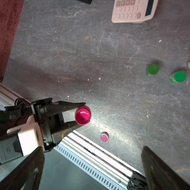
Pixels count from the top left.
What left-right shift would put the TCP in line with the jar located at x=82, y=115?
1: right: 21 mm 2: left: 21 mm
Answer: 2
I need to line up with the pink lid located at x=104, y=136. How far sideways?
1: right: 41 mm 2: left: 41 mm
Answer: 1
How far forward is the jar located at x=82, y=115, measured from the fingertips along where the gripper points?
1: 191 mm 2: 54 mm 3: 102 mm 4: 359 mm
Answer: 3
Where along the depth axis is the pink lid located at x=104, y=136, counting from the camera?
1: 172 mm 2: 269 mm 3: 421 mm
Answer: 3
